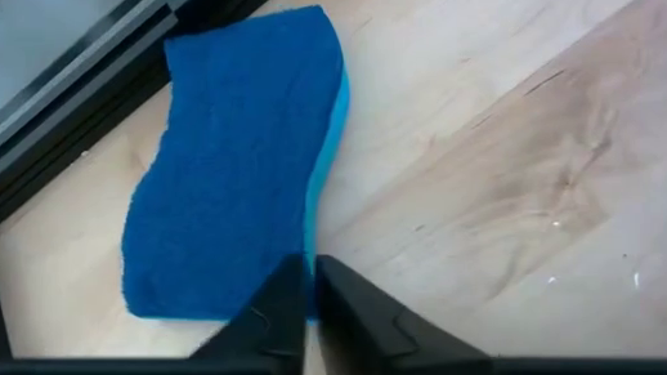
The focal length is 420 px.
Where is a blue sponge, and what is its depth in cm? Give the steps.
Location: (224, 201)
Endpoints: (202, 319), (269, 16)
Apparent span = √((269 - 202)² + (319 - 16)²) = 310 px
Physical span ≈ 10.3 cm
Distance = focal length × physical span / apparent span = 420 × 10.3 / 310 = 14.0 cm
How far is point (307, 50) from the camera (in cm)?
13.6
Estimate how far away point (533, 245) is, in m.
0.107
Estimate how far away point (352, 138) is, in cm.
13.4
